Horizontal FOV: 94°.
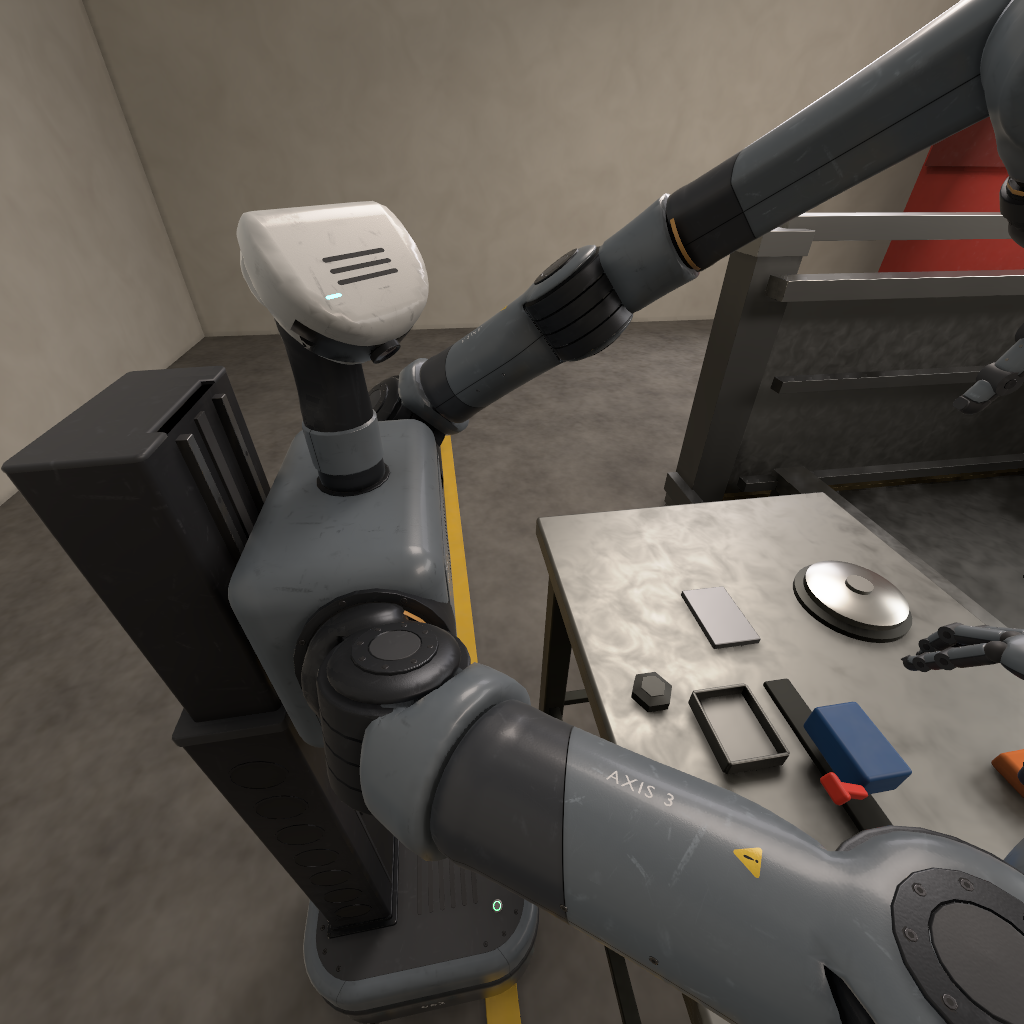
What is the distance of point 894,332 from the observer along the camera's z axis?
79.40 inches

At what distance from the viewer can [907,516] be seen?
2.275 m

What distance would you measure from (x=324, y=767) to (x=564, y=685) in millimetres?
778

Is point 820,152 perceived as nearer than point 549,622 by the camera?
Yes

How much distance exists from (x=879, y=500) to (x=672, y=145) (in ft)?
13.038

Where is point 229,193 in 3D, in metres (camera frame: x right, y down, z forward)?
(-2.464, -2.778, 4.145)

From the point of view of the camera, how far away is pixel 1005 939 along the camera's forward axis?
0.160 meters

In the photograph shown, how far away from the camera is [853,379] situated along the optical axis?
193.3 cm

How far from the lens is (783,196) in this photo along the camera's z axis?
1.232 feet

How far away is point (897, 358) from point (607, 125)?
12.005 ft

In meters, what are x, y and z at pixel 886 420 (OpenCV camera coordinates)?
(1.805, -0.441, 2.290)

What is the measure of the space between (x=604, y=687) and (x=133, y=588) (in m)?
0.579

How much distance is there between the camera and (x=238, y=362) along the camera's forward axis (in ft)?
13.716

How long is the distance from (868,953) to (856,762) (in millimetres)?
474

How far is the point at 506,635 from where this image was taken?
1.799m

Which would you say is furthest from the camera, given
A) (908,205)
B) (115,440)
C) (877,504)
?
(908,205)

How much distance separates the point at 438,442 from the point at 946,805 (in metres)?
0.777

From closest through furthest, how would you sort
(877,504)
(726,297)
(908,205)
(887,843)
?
(887,843), (726,297), (877,504), (908,205)

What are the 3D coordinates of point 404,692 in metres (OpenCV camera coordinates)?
(-0.064, 0.107, 0.281)

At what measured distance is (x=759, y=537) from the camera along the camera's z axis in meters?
0.987

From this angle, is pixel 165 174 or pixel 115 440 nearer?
pixel 115 440

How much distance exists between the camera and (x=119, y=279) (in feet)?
11.584

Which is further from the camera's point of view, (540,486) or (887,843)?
(540,486)
